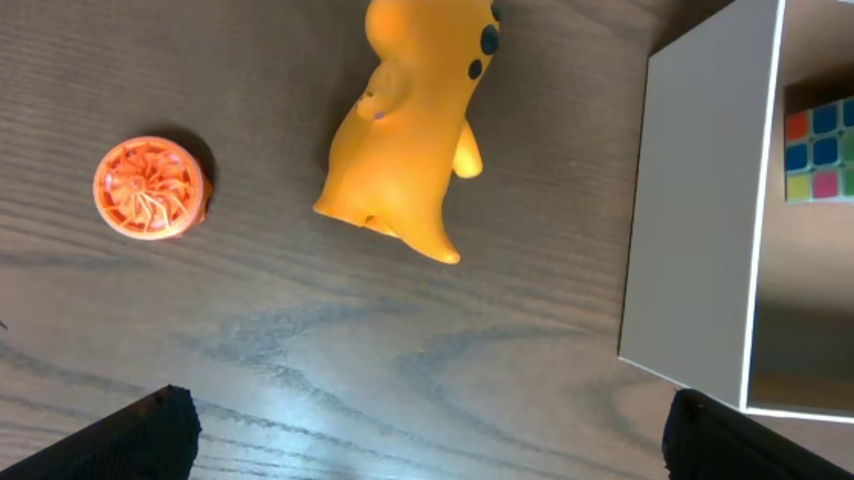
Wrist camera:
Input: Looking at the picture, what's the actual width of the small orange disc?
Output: 5.2 cm
